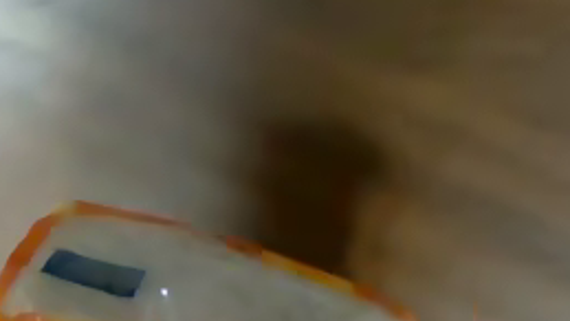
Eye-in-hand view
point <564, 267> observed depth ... 90 millimeters
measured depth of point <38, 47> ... 111 millimeters
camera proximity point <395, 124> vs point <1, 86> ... Point <395, 124>
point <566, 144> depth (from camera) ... 82 millimeters
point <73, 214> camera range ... 94 millimeters
